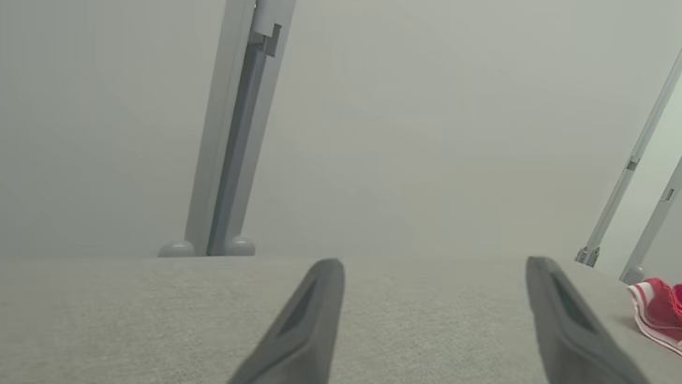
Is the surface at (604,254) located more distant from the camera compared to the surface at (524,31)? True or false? True.
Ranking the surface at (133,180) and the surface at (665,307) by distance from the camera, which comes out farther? The surface at (133,180).
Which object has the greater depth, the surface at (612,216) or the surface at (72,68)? The surface at (612,216).
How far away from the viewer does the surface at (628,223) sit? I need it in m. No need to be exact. 1.03 meters.
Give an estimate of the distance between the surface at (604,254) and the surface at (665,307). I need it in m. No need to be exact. 0.87 meters.
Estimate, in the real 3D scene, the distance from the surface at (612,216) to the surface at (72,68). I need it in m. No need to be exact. 1.11 meters.
